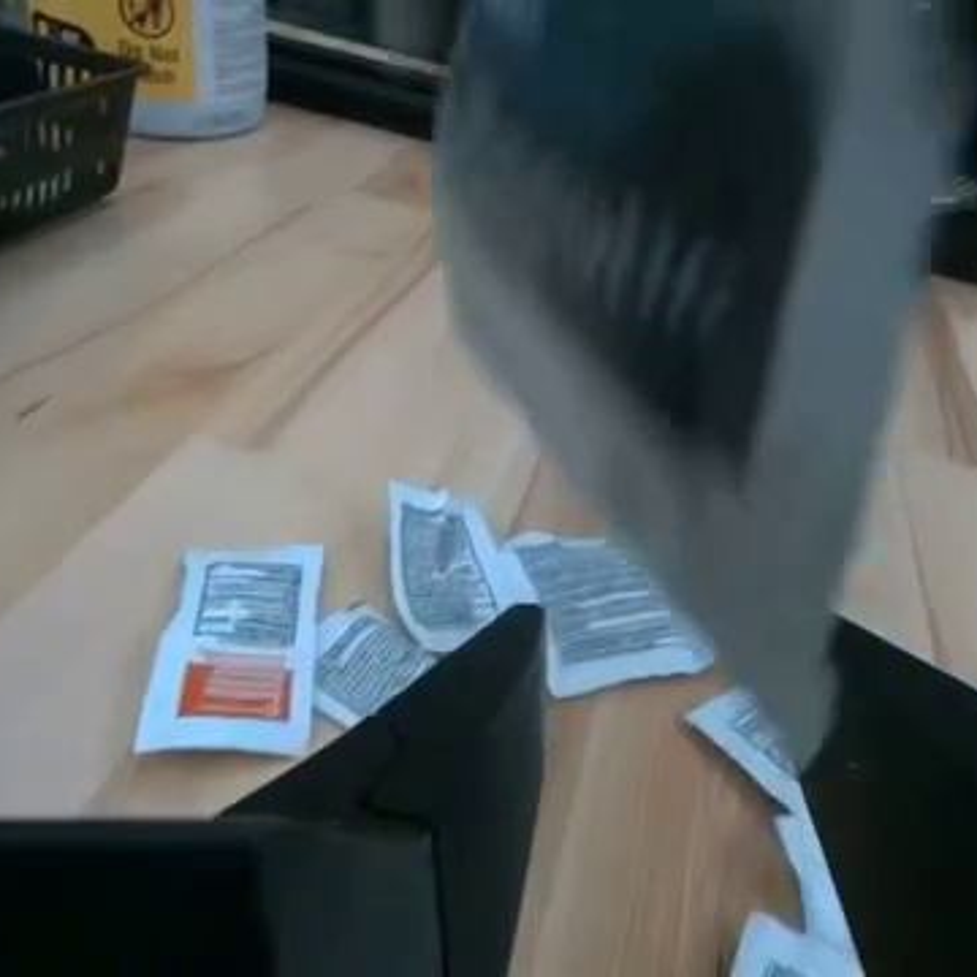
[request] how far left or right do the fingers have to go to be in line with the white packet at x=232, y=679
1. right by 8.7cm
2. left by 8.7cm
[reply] 2. left by 8.7cm
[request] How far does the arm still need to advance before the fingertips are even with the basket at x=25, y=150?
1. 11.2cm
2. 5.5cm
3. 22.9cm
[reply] 3. 22.9cm
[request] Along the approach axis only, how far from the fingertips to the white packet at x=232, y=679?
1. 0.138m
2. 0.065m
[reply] 2. 0.065m
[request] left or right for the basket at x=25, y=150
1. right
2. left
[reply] 2. left
